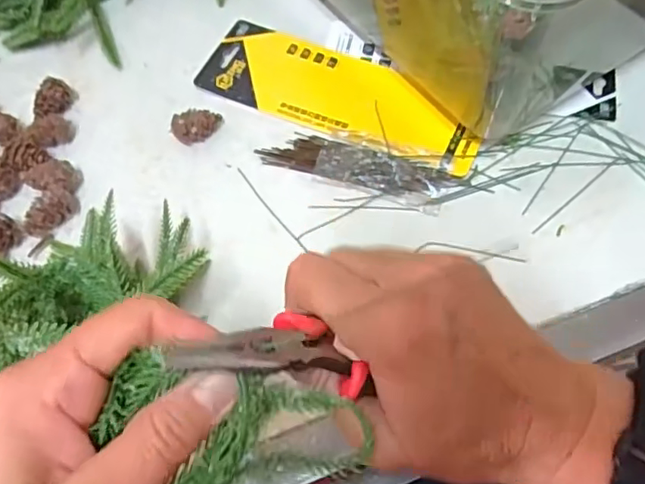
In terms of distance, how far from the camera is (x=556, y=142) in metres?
0.407

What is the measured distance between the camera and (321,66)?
0.452 metres

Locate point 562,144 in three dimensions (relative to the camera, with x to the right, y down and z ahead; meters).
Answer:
(0.169, -0.069, 0.406)

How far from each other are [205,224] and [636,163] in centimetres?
29.7

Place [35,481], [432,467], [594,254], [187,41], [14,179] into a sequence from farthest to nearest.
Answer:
[187,41] → [14,179] → [594,254] → [432,467] → [35,481]

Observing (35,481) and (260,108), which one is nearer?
(35,481)

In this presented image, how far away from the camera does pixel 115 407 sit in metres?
0.181

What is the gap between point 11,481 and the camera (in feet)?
0.504

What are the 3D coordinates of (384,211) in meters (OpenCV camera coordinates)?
(0.042, -0.020, 0.385)

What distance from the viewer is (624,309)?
34.6 cm

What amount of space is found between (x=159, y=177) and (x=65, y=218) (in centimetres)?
6.9

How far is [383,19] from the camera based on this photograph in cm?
46.7

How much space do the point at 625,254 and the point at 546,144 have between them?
9.4 centimetres

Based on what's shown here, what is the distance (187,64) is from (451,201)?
23.8 centimetres

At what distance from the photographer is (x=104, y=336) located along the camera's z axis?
0.177 meters

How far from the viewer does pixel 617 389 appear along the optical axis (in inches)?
8.43

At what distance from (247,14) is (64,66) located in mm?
157

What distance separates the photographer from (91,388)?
173 mm

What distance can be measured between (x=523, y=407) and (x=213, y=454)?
0.109 m

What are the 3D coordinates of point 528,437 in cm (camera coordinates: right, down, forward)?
(7.2, 6.9, 20.3)

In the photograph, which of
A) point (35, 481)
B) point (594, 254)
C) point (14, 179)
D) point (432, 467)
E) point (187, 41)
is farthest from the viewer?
point (187, 41)

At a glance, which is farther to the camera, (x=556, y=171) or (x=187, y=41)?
(x=187, y=41)

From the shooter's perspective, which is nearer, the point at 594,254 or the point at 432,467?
the point at 432,467
